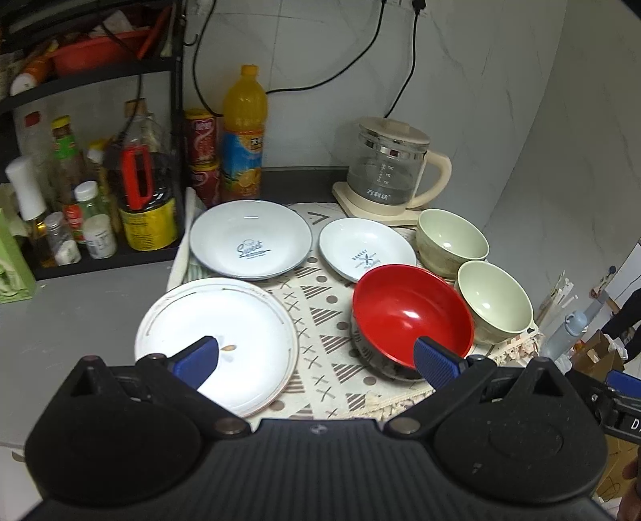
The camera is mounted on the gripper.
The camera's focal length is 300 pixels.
Operator: distance pixel column 291, row 29 and pixel column 436, row 460
In centimetres, please.
Robot: ~61.6 cm
Operator: Which of these is closer to the viewer: pixel column 345, row 403 or pixel column 146, row 278?
Robot: pixel column 345, row 403
Operator: What's the distance from my viewpoint to pixel column 357, row 234? In centimetres, please.
Robot: ~54.6 cm
Operator: Depth of pixel column 320, row 43 minus depth of pixel column 436, row 460? In centimetres, please.
Robot: ~41.4 cm
